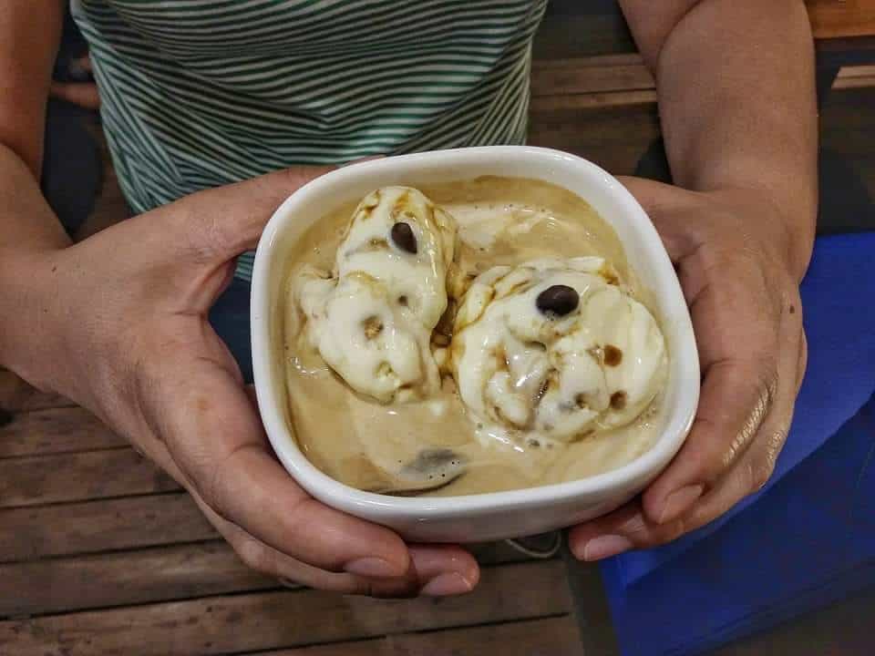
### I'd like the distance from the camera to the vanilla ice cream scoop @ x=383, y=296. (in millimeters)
Approximately 338 millimeters

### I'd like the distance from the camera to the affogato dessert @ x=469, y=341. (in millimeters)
Approximately 335 millimeters

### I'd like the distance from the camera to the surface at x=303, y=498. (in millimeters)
Approximately 327 millimeters

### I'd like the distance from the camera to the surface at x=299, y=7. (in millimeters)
Approximately 392 millimeters

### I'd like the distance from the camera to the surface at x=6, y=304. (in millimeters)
Approximately 441 millimeters

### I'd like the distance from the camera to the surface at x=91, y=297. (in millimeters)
Approximately 395 millimeters

